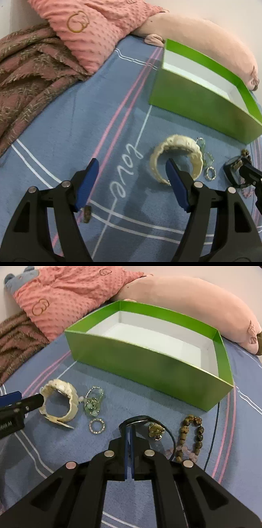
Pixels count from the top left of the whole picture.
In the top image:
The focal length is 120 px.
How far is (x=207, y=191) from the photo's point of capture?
0.064 metres

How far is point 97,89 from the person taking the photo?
205 millimetres

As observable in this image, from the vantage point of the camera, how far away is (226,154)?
179 mm

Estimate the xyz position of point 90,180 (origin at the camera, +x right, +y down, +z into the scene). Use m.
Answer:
(-0.033, 0.041, 0.092)

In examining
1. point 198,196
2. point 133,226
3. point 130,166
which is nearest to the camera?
point 198,196

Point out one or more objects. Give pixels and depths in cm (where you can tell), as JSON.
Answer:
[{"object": "brown fringed scarf", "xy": [11, 80]}, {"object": "pink pillow", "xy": [99, 30], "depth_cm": 19.2}, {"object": "black watch", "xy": [230, 171], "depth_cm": 14.3}, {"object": "cream watch", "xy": [182, 141], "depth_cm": 13.2}]

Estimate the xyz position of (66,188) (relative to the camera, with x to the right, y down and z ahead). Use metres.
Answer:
(-0.043, 0.038, 0.068)

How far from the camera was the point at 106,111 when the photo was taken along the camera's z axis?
182 mm

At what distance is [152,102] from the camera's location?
0.655ft

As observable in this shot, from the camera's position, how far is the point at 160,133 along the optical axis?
0.178 metres

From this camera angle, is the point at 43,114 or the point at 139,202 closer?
the point at 139,202

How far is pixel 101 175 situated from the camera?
13.3cm

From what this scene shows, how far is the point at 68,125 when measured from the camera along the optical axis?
0.158 m

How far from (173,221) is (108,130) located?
0.147m

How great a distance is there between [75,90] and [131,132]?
126 millimetres

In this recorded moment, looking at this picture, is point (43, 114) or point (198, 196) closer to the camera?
point (198, 196)

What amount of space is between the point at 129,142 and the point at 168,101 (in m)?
0.091

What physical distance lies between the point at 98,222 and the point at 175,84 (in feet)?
0.647
